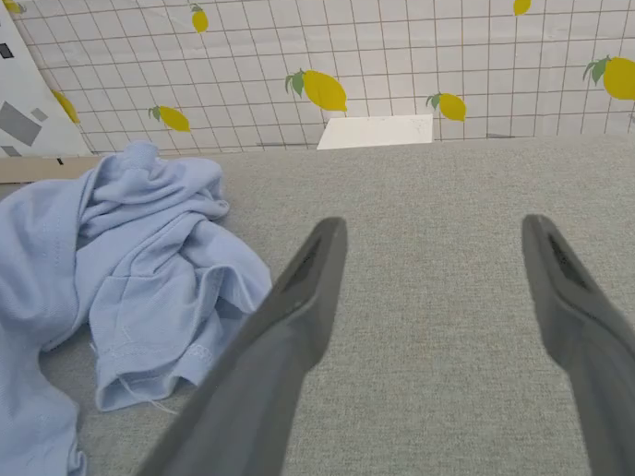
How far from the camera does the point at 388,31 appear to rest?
2.588 ft

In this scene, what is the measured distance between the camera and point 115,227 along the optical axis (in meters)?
0.299

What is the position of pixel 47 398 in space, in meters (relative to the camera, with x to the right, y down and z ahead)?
(-0.127, 0.076, 0.249)

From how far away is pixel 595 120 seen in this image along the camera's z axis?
79.8 centimetres

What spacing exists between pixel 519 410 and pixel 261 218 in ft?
0.747

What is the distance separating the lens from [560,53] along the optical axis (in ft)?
2.402

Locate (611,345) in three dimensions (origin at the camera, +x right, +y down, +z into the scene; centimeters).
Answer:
(4.6, 1.7, 6.4)

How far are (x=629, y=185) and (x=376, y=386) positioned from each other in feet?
0.778

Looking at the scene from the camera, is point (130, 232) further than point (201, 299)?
Yes

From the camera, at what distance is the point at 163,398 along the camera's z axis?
253mm

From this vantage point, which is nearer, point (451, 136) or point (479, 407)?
point (479, 407)

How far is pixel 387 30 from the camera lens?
30.99 inches

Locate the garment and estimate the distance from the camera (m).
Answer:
[14, 316], 0.258 m

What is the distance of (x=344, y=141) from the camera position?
0.871m

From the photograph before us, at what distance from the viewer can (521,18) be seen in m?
0.712

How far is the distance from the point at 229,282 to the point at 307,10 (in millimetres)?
697

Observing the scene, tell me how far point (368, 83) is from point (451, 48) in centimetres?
17.7
